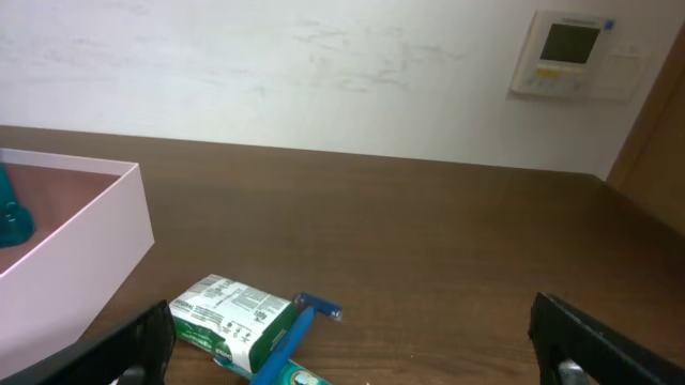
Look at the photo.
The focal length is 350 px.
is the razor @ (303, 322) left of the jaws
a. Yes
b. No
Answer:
a
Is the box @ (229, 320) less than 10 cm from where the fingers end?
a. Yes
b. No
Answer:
b
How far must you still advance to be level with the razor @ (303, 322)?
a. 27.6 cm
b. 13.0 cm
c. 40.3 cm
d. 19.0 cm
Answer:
b
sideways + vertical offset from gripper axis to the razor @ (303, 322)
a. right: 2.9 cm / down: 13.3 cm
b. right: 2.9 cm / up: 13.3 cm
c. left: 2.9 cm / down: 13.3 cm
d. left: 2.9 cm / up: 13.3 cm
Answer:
c
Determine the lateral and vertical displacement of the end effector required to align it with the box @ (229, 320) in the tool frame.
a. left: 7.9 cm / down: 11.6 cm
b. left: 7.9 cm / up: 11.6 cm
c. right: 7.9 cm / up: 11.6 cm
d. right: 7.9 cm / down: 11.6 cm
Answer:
a
